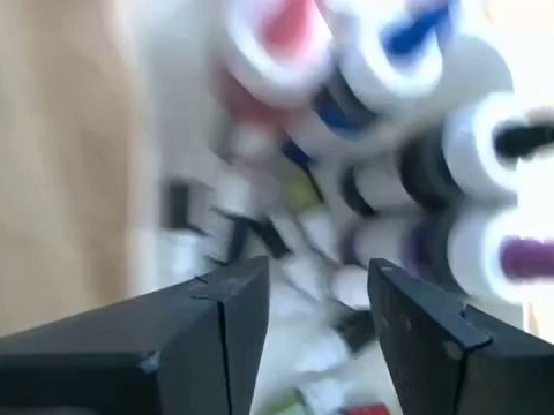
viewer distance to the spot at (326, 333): 18 cm.
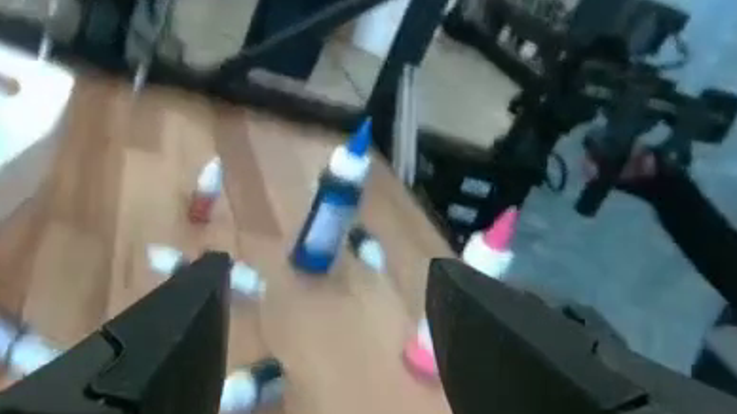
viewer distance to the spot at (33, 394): 6 cm.
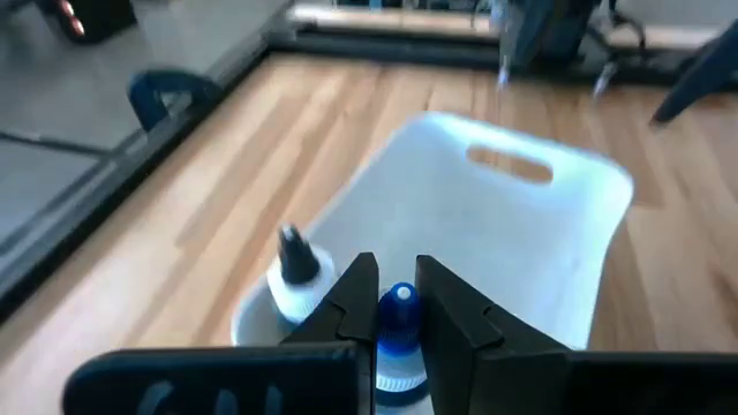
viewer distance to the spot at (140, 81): 39 cm.
